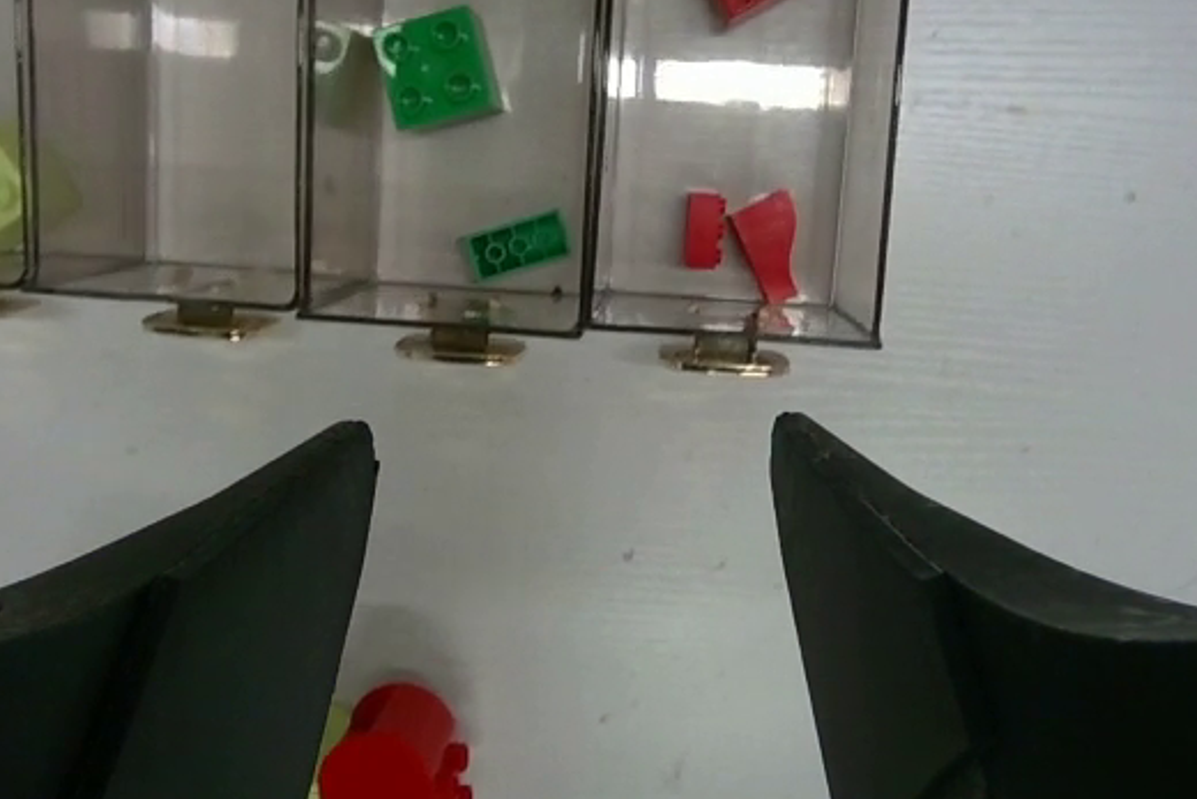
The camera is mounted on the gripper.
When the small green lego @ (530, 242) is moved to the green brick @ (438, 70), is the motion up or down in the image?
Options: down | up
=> up
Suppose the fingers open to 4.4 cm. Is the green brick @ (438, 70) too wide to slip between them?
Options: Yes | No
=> No
